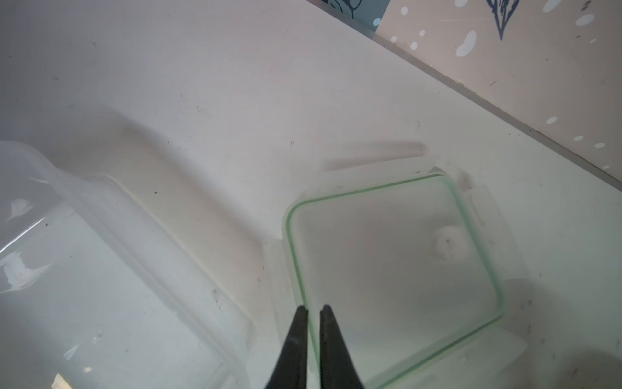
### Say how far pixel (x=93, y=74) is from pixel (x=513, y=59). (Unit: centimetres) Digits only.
50.0

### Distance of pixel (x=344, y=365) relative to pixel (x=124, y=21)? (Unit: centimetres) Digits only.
31.8

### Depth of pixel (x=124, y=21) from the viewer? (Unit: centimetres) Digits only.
21.3

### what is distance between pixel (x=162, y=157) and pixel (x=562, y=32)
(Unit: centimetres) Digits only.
47.7

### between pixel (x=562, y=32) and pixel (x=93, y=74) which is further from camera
pixel (x=562, y=32)

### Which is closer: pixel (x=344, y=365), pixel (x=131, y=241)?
pixel (x=344, y=365)

